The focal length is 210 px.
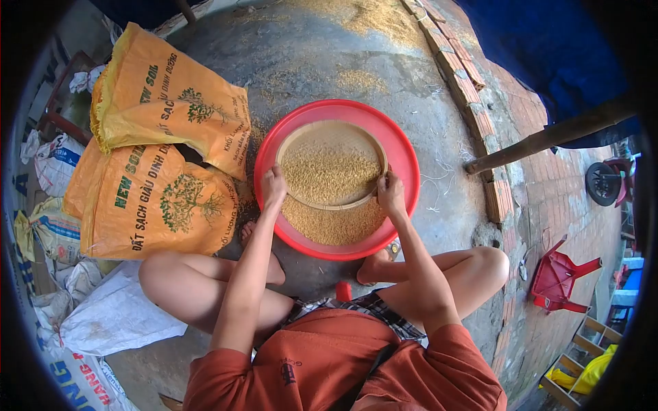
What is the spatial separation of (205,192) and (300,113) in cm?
35.8

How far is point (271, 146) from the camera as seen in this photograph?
579mm

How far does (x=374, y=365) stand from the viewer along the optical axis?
21.5cm

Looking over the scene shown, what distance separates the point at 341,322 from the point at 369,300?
0.492 feet

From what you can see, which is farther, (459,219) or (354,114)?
(459,219)

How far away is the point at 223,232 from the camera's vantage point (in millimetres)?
591

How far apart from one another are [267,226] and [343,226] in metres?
0.311

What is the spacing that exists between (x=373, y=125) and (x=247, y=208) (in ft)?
1.652

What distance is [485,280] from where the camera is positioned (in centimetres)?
30.6

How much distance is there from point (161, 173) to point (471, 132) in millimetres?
1107

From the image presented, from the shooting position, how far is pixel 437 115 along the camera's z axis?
0.758m

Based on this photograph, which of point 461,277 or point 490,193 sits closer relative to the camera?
point 461,277

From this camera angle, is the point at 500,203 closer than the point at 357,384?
No

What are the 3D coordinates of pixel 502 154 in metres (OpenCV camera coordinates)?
(0.573, -0.163, 0.494)

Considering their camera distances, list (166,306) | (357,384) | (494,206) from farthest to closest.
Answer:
(494,206)
(166,306)
(357,384)

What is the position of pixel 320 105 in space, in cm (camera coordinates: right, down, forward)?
(-1.9, -30.5, 59.6)

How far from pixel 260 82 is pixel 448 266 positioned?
0.904 meters

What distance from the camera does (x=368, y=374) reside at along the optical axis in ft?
0.642

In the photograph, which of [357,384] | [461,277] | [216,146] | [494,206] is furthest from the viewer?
[494,206]

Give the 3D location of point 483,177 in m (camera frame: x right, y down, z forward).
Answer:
(0.666, -0.113, 0.708)

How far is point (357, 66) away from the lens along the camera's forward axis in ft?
2.524

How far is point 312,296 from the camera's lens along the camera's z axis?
0.655 m

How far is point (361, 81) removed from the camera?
75.7 cm
